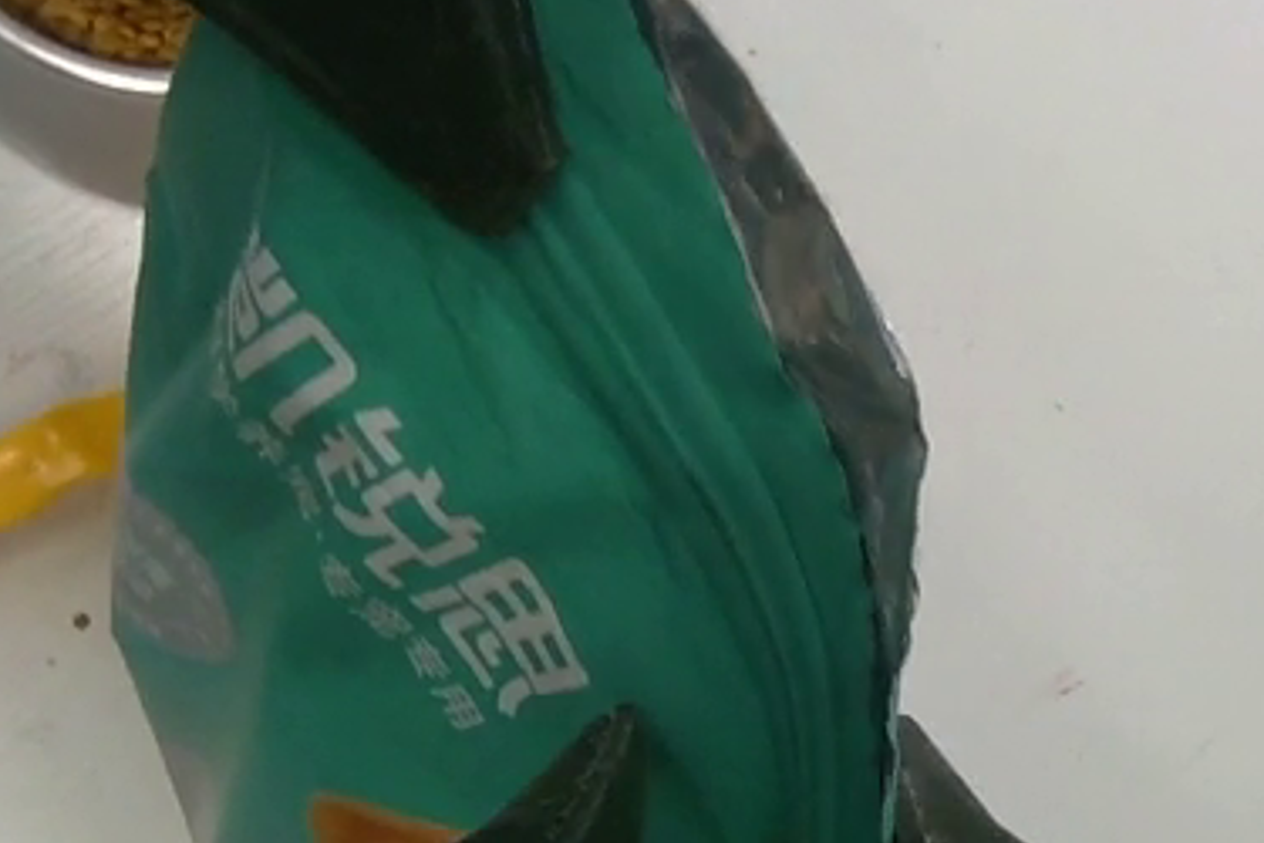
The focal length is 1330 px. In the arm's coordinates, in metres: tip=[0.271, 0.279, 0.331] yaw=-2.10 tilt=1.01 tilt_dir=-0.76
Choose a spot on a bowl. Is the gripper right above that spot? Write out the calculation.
Bowl: at (75, 112)
Spot straight below the gripper: (754, 741)
Error right in the picture ≈ -0.120 m
Error up in the picture ≈ 0.176 m
Picture right, in the arm's axes = (cos(yaw), sin(yaw)) = (cos(-2.10), sin(-2.10)) = (-0.505, -0.863)
Picture up, in the arm's axes = (-sin(yaw), cos(yaw)) = (0.863, -0.505)
Move = error right * picture right + error up * picture up = -0.120 * (-0.505, -0.863) + 0.176 * (0.863, -0.505) = (0.212, 0.015) m
Target = tip + move = (0.271, 0.279) + (0.212, 0.015) = (0.483, 0.294) m
Length of the move = sqrt(0.212^2 + 0.015^2) = 0.213 m
Lined up (within 0.02 m)? 0.213 >= 0.02, so no
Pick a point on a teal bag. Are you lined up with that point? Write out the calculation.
Teal bag: at (473, 493)
Spot straight below the gripper: (754, 741)
Error right in the picture ≈ -0.031 m
Error up in the picture ≈ 0.026 m
Picture right, in the arm's axes = (cos(yaw), sin(yaw)) = (cos(-2.10), sin(-2.10)) = (-0.505, -0.863)
Picture up, in the arm's axes = (-sin(yaw), cos(yaw)) = (0.863, -0.505)
Move = error right * picture right + error up * picture up = -0.031 * (-0.505, -0.863) + 0.026 * (0.863, -0.505) = (0.038, 0.014) m
Target = tip + move = (0.271, 0.279) + (0.038, 0.014) = (0.309, 0.293) m
Length of the move = sqrt(0.038^2 + 0.014^2) = 0.040 m
Lined up (within 0.02 m)? 0.040 >= 0.02, so no
